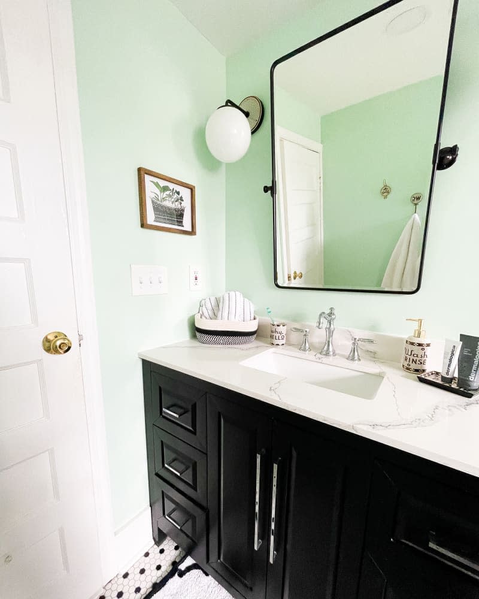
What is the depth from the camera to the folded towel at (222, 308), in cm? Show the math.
Opposite edges: (199, 304), (254, 308)
True size across the view ≈ 27.2 cm
Size in the image = √((254 - 199)² + (308 - 304)²) = 55 px
Focal length ≈ 240 px
Depth = focal length · true size / size in the image = 240 · 27.2 / 55 = 118.7 cm
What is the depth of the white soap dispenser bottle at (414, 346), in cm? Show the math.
Opposite edges: (420, 318), (414, 373)
True size across the view ≈ 19.3 cm
Size in the image = √((420 - 414)² + (373 - 318)²) = 55 px
Depth = focal length · true size / size in the image = 240 · 19.3 / 55 = 84.2 cm
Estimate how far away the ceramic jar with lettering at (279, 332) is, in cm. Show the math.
Opposite edges: (278, 322), (278, 346)
True size across the view ≈ 11.4 cm
Size in the image = 346 - 322 = 24 px
Depth = focal length · true size / size in the image = 240 · 11.4 / 24 = 114.0 cm
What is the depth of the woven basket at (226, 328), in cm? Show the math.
Opposite edges: (194, 328), (257, 332)
True size across the view ≈ 29.3 cm
Size in the image = √((257 - 194)² + (332 - 328)²) = 63 px
Depth = focal length · true size / size in the image = 240 · 29.3 / 63 = 111.6 cm
